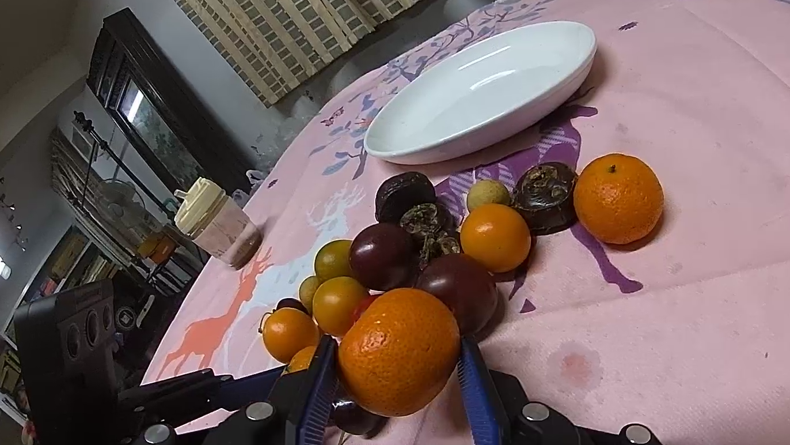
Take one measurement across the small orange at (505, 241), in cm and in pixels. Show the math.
Real size ≈ 3.5 cm
Endpoints: (468, 215), (526, 257)
Apparent size = √((526 − 468)² + (257 − 215)²) = 72 px
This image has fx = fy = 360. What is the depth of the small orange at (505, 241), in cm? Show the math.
Depth = focal length × real size / apparent size = 360 × 3.5 / 72 = 17.5 cm
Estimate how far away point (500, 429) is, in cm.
7.1
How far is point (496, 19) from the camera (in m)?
0.511
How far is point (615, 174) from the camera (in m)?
0.130
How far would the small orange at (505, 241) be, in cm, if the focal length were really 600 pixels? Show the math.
Depth = focal length × real size / apparent size = 600 × 3.5 / 72 = 29.2 cm
